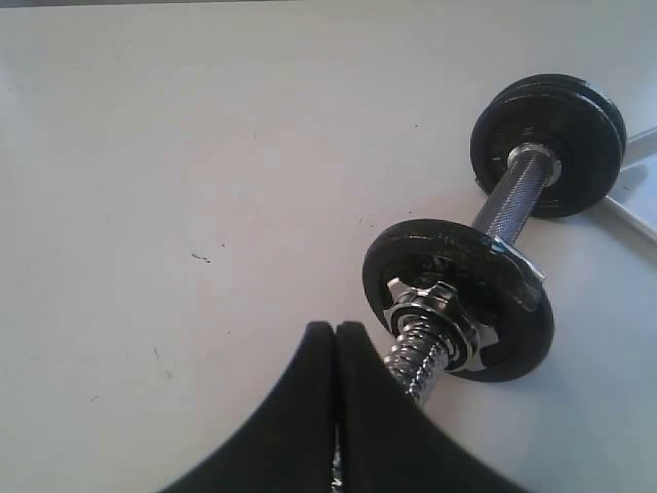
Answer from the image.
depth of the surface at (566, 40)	0.606 m
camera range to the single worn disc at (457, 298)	0.221 m
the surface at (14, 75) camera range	0.506 m
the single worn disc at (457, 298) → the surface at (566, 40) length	0.512 m
